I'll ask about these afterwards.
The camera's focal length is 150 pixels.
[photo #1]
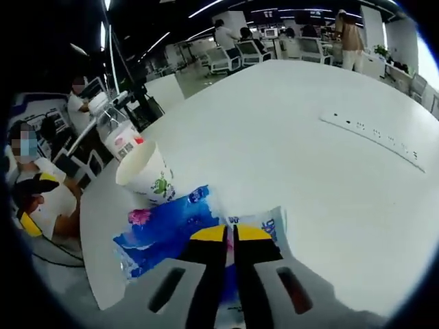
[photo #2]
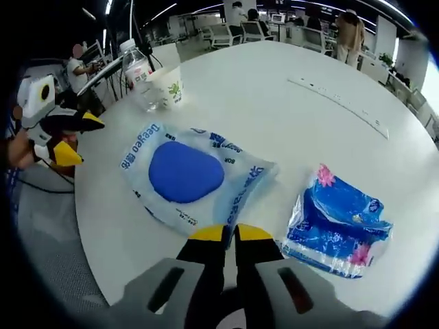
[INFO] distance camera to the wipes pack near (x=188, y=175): 16.5 centimetres
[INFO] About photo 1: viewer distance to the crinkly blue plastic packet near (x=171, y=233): 13.8 centimetres
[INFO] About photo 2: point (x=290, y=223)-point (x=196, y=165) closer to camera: point (x=290, y=223)
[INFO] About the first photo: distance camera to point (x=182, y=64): 440.6 centimetres
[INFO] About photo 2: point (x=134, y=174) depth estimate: 18.3 centimetres
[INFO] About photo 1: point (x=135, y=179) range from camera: 13.2 centimetres
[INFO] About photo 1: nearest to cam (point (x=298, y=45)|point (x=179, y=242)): point (x=179, y=242)
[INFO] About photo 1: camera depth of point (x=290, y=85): 37.4 centimetres
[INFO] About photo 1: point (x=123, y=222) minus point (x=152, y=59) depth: -357.8 centimetres
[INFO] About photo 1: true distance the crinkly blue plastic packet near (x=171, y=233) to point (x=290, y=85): 46.5 centimetres
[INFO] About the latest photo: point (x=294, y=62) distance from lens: 39.5 centimetres
